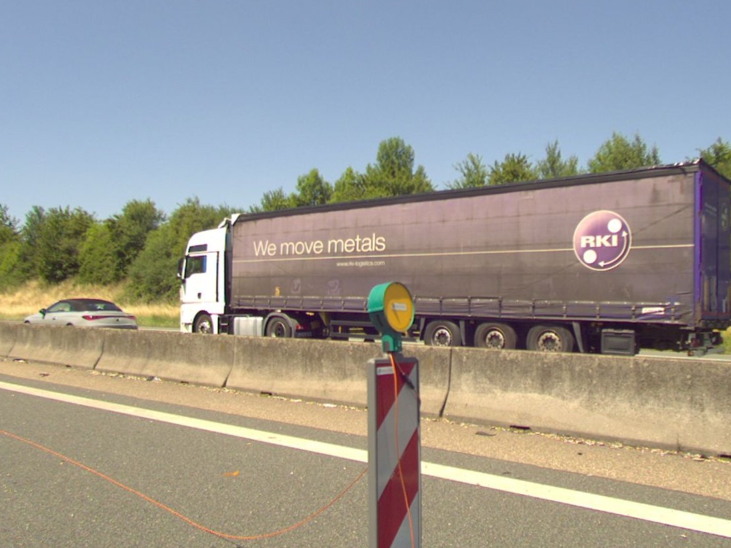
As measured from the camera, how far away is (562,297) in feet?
44.4

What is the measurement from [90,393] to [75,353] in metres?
3.86

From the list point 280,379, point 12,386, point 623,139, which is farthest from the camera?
point 623,139

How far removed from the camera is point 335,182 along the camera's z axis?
173 feet

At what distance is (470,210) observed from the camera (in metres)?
15.1

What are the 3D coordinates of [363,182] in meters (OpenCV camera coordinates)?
(-0.10, -6.97, 51.93)

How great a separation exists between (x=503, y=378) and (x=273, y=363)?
147 inches

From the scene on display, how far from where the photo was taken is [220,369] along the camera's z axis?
1030 centimetres

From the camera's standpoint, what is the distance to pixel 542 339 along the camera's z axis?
13.9 m

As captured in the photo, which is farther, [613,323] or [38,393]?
[613,323]

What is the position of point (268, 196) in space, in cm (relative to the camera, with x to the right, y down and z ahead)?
(-864, -673, 5935)

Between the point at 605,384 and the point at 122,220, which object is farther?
the point at 122,220

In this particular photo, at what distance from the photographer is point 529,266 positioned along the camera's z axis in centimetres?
1407

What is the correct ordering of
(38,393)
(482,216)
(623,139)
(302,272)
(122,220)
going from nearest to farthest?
1. (38,393)
2. (482,216)
3. (302,272)
4. (623,139)
5. (122,220)

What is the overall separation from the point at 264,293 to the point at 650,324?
11.0 meters

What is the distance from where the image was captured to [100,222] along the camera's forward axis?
65364 millimetres

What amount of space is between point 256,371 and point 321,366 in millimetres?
1313

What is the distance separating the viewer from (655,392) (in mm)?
6088

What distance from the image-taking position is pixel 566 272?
44.5 feet

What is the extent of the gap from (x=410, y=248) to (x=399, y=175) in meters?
35.9

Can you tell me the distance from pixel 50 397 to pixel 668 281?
10.6 meters

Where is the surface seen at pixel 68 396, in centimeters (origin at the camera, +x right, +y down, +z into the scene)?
(-433, 174, 975)

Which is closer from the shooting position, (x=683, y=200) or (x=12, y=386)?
(x=12, y=386)
